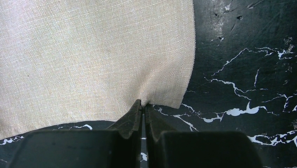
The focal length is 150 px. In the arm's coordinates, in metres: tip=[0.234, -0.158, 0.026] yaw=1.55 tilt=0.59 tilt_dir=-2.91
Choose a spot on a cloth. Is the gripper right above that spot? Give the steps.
Cloth: at (94, 59)
Spot straight below the gripper: (145, 98)
Offset right in the image: about -0.053 m
Offset up in the image: about 0.040 m
Image right, in the arm's axes = (cos(yaw), sin(yaw)) = (cos(1.55), sin(1.55)) = (0.021, 1.000)
Image up, in the arm's axes = (-sin(yaw), cos(yaw)) = (-1.000, 0.021)
Move = offset right * image right + offset up * image up = -0.053 * (0.021, 1.000) + 0.040 * (-1.000, 0.021) = (-0.041, -0.052) m
Goal = tip + move = (0.234, -0.158) + (-0.041, -0.052) = (0.193, -0.210) m
Distance to move = sqrt((-0.041)^2 + (-0.052)^2) = 0.066 m
Lined up (within 0.02 m)? 0.066 >= 0.02, so no
